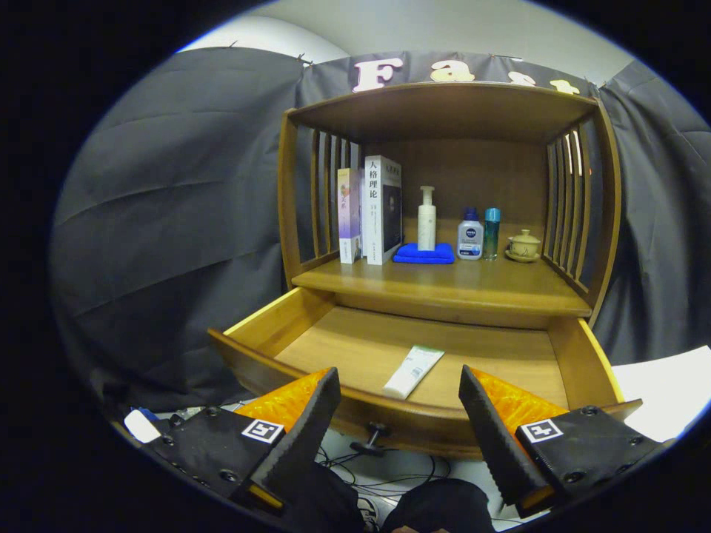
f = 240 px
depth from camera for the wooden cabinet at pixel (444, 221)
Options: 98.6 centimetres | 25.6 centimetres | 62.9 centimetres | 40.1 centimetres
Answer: 62.9 centimetres
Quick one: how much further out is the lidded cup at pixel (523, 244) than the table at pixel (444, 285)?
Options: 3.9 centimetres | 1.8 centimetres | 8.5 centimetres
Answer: 8.5 centimetres
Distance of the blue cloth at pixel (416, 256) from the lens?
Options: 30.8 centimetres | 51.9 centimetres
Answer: 51.9 centimetres
